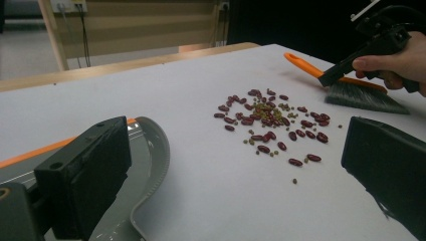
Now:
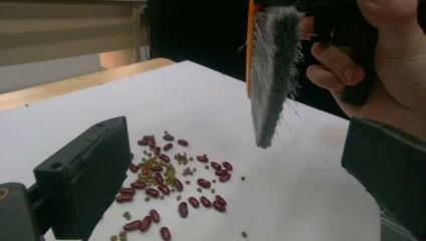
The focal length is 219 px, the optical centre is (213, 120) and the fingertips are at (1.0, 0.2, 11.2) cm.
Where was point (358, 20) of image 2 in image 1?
out of view
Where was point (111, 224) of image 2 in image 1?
[241, 134]
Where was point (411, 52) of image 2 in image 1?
out of view
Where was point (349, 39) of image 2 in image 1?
out of view
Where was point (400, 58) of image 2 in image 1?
out of view
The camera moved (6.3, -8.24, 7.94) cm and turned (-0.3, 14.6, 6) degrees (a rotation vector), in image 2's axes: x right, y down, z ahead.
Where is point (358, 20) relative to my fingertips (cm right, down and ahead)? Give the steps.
In image 1: out of view, so can't triangulate
Estimated depth ≈ 16.6 cm
Right of the camera ≈ 11.1 cm
Down from the camera ≈ -7.7 cm
Offset = (right, down, depth) - fingertips = (11.1, -7.7, 16.6) - (1.0, 0.2, 11.2) = (10.1, -7.9, 5.4) cm
Is that point where the fingertips would close? no
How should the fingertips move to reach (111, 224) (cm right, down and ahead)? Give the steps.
In image 1: (241, 134)
Lens distortion: small
Corrected for the turn = (241, 134) rotated by (0.3, -14.6, -6) degrees = (186, 133)
Disparity in y = 133 - 224 = -91 px
Pixels from centre = 133 - 120 = 13 px
Depth = (focal length × move down - pixels from centre × move ahead) / disparity = (219 × (-8.24) - 13 × 7.94) / (-91) = (-1804.56 - 103.22) / (-91) = -1907.78 / (-91) = 21.0 cm
Right of the camera = (x - centre x) × depth / focal length = (111 - 213) × 21.0 / 219 = -9.8 cm
Down from the camera = (y - centre y) × depth / focal length = (224 - 120) × 21.0 / 219 = 10.0 cm
Offset = (right, down, depth) - fingertips = (-9.8, 10.0, 21.0) - (1.0, 0.2, 11.2) = (-10.8, 9.8, 9.8) cm
Is that point where the fingertips would close? no
